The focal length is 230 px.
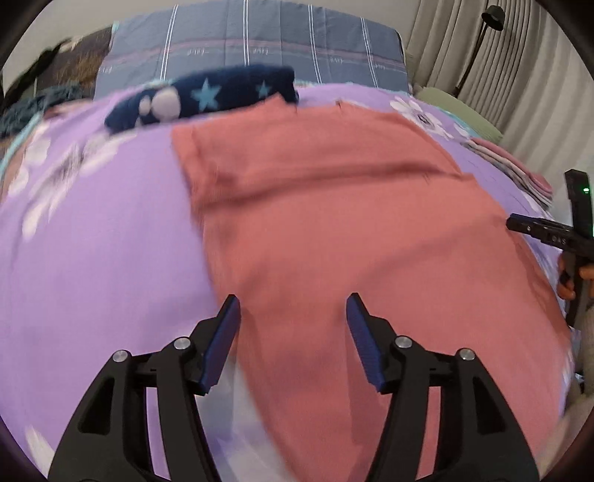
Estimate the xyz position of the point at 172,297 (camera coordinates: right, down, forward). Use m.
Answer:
(-0.074, 0.034, 0.122)

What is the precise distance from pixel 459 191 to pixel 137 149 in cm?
43.0

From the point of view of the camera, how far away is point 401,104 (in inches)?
24.23

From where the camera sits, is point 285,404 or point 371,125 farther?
point 371,125

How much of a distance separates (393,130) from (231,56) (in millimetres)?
717

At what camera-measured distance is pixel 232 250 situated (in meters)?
0.145

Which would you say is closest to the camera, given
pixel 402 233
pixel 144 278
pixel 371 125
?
pixel 144 278

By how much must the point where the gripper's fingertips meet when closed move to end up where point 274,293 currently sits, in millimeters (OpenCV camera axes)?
(-11, -4, 0)

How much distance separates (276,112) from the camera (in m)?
0.278

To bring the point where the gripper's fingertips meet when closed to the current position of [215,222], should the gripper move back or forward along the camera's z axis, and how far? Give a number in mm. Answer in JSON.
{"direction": "forward", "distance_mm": 24}

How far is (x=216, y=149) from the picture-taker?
0.210m

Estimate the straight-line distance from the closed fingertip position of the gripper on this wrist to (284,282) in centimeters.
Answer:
1.3

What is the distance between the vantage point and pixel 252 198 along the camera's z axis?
17.7 centimetres

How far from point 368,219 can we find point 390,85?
3.760 ft

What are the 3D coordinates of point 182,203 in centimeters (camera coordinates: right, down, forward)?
(-9.1, -3.1, 17.0)

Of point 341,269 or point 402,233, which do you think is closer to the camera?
point 341,269

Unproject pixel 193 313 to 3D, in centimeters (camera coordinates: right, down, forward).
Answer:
(-5.8, 4.2, 11.9)

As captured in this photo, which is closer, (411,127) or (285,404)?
(285,404)

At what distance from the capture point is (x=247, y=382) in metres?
0.101

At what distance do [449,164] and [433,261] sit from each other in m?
0.223

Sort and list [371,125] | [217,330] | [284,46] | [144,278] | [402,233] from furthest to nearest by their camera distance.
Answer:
[284,46] > [371,125] > [402,233] > [144,278] > [217,330]

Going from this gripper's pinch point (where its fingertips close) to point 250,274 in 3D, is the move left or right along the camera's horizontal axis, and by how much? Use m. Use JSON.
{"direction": "left", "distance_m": 0.026}

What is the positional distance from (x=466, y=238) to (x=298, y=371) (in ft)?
0.694

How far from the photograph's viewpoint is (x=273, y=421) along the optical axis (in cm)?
8.9

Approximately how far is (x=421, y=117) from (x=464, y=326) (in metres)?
0.736

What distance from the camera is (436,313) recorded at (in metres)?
0.136

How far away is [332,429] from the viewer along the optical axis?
3.32 inches
